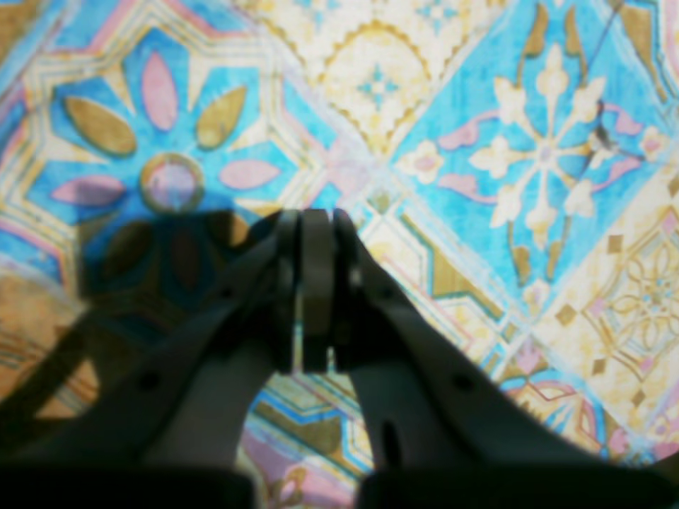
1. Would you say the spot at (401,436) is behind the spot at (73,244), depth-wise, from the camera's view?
Nope.
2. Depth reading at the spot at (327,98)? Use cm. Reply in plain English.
From the lens, the spot at (327,98) is about 11.1 cm away.
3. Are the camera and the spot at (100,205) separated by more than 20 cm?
Nope.
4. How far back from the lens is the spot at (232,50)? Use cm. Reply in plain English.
From the viewpoint of this photo, the spot at (232,50) is 10.0 cm away.
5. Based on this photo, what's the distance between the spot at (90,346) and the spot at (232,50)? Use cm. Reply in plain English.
The distance of the spot at (90,346) from the spot at (232,50) is about 9.2 cm.
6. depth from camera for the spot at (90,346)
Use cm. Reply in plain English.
From where the picture was taken, the spot at (90,346) is about 10.6 cm away.
